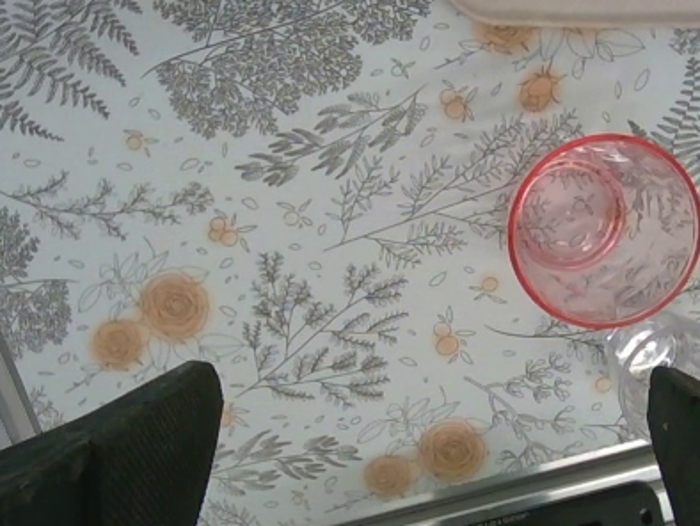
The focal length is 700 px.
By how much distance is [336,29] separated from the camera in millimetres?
375

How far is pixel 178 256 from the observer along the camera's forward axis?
405 mm

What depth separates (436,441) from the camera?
40.6 centimetres

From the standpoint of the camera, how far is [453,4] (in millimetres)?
356

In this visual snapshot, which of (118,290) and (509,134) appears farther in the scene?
(118,290)

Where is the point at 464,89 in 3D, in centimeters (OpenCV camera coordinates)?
(6.2, -9.3, 37.2)

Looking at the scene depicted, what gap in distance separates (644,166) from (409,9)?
14.8 centimetres

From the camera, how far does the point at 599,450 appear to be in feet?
1.301

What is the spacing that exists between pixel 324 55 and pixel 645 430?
28.1cm

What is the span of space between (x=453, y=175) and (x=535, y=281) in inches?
2.92

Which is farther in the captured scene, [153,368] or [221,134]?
[153,368]

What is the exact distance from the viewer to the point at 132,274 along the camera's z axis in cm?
41.0

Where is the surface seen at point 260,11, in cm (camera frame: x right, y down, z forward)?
(-4.6, -13.2, 37.8)

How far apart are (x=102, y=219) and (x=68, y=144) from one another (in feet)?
0.144

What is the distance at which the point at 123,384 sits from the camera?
0.422 metres

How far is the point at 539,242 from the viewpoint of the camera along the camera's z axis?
0.378m

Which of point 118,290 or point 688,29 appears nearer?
point 688,29
